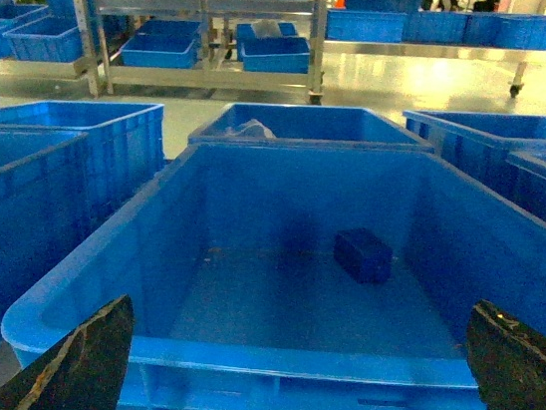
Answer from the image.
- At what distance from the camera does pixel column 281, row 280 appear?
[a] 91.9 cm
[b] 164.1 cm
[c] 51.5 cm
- [c] 51.5 cm
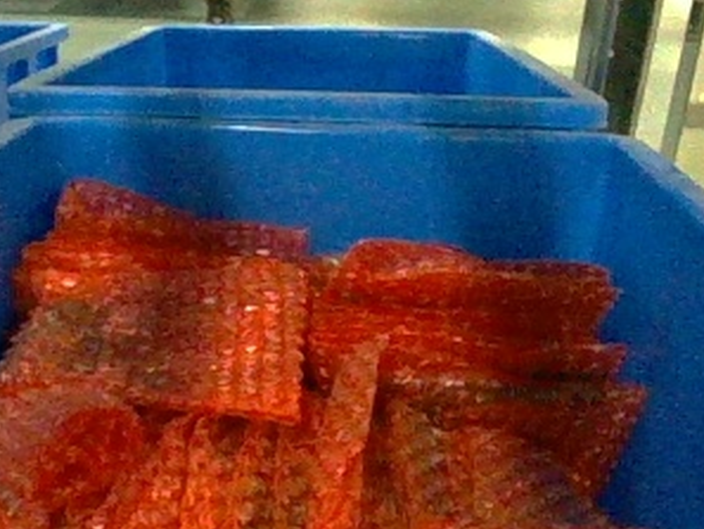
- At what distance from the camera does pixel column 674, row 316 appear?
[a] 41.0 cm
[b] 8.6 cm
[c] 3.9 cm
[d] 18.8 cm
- [a] 41.0 cm
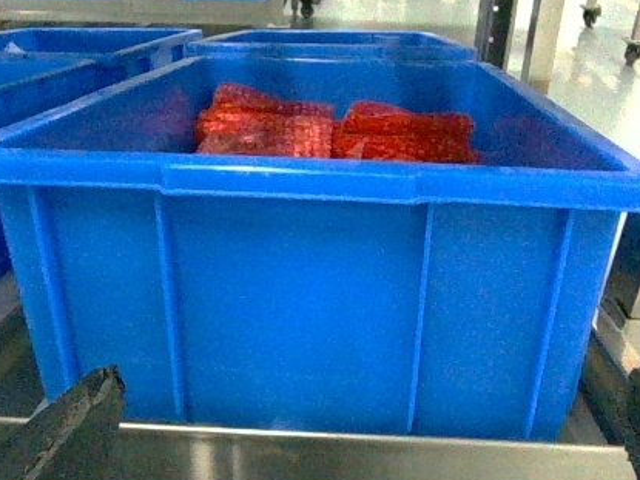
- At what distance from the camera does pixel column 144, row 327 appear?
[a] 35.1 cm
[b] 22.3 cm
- [a] 35.1 cm
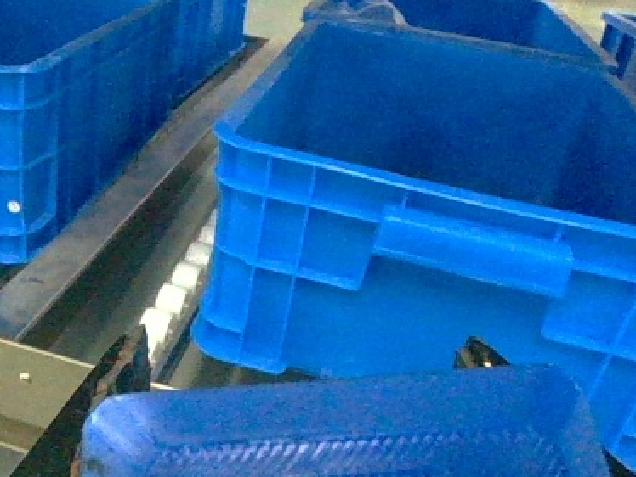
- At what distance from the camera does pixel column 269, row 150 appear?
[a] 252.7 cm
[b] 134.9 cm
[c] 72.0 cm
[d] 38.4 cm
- [d] 38.4 cm
